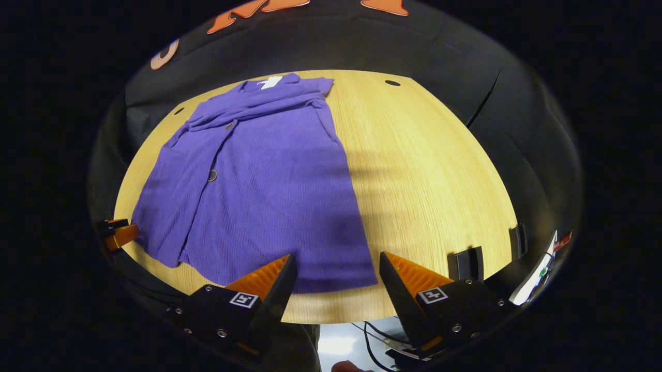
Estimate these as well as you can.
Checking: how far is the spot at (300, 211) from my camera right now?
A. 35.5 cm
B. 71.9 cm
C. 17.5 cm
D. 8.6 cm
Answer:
C
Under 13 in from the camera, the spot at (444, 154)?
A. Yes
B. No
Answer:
A
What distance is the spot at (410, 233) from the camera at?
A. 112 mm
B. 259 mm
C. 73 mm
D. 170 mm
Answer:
D
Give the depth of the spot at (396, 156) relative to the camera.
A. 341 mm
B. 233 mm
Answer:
B
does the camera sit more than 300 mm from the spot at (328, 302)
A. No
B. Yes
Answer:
A
